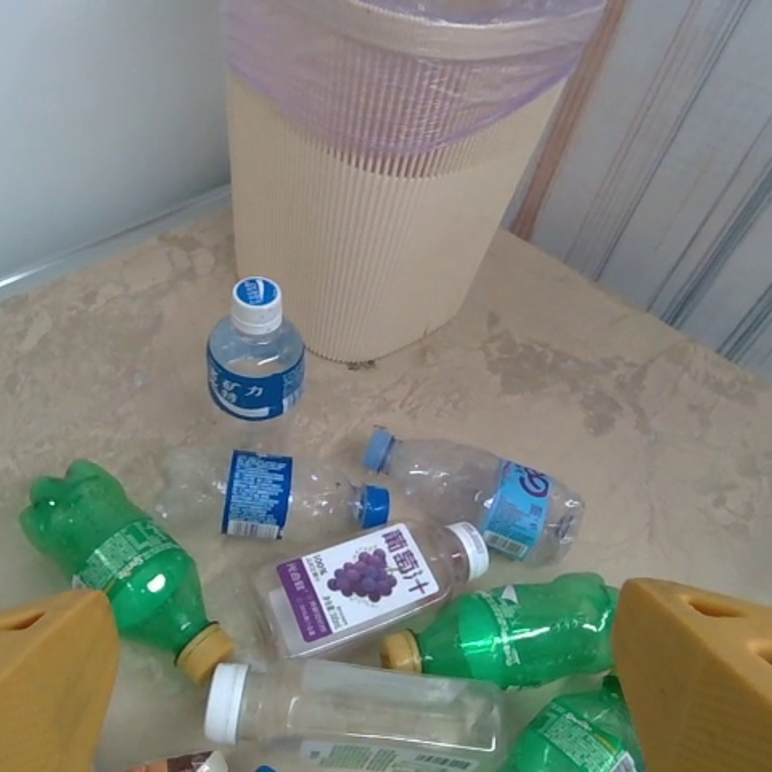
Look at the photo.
Query: To line the upright bottle at <253, 356> up horizontally with the green bottle at <123, 555> in the image, which way should it not slide, right or left?
[1] left
[2] right
Result: [2]
Query: With a gradient filter shading the upper part of the frame, which of the purple-label bottle at <370, 579> or the upright bottle at <253, 356> receives heavier shading?
[1] the purple-label bottle
[2] the upright bottle
Result: [2]
Query: Of the left or right border of the picture, which does the green bottle at <123, 555> sit nearer to?
[1] left
[2] right
Result: [1]
Query: Scrolling through this picture from its upper end, which of the upright bottle at <253, 356> or the purple-label bottle at <370, 579> do you come across first?
[1] the upright bottle
[2] the purple-label bottle
Result: [1]
Query: Would choosing the upright bottle at <253, 356> be an error if the request was for whichever of the upright bottle at <253, 356> and the purple-label bottle at <370, 579> is further right in the image?
[1] no
[2] yes
Result: [2]
